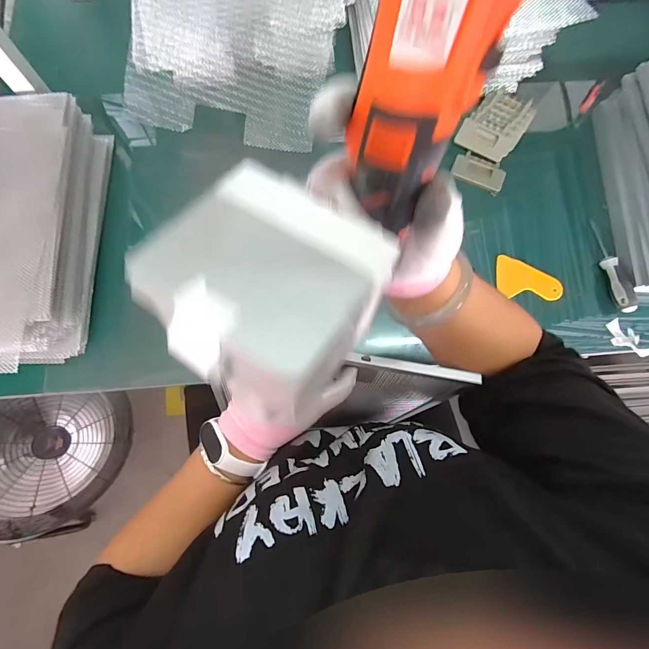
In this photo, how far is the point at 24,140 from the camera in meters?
0.514

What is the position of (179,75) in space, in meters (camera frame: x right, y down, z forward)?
(-0.198, -0.340, 0.494)

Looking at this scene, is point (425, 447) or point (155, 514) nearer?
point (425, 447)

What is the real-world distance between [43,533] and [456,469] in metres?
1.156

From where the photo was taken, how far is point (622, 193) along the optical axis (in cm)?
57.4

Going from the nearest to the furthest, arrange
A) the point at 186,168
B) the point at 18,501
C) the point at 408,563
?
the point at 408,563 → the point at 186,168 → the point at 18,501

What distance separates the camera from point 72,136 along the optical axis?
50.6 centimetres

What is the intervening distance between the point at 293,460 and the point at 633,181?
2.133 ft

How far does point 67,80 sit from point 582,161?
3.135 ft

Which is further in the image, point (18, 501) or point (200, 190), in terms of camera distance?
point (18, 501)

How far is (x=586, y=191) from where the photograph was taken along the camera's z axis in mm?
649

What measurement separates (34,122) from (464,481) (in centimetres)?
69.3

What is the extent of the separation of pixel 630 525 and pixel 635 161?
22.98 inches

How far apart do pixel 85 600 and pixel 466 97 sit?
455 mm

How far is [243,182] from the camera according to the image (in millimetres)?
120

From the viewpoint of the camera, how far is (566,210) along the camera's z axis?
27.28 inches

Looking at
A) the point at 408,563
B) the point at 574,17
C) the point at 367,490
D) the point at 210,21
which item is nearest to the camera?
the point at 408,563

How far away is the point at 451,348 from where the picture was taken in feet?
1.101

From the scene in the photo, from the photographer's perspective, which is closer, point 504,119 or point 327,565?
point 327,565

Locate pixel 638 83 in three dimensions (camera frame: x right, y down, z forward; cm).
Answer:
(46.8, -35.8, 53.7)

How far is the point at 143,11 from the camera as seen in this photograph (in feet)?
1.608

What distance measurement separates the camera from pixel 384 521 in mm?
251

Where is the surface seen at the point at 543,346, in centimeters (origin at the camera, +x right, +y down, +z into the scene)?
(20.7, 2.1, 34.2)
